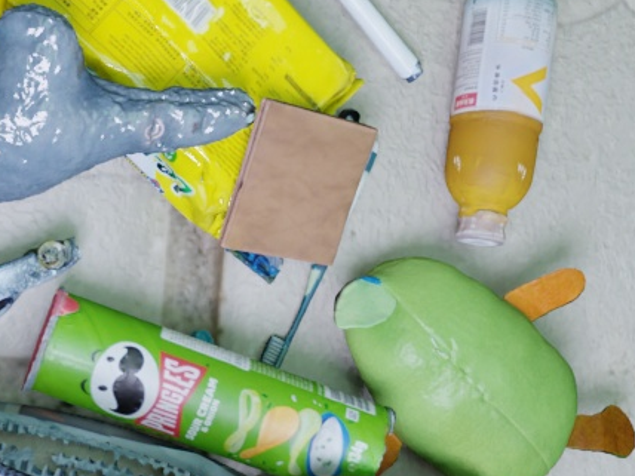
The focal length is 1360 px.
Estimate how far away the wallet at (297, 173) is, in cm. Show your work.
Endpoints: (321, 113), (278, 258)
True size ≈ 10.1 cm
Size in pixels = sqrt((321 - 278)^2 + (258 - 113)^2) = 151 px
Distance = focal length * true size / size in pixels = 1360 * 10.1 / 151 = 91.0 cm
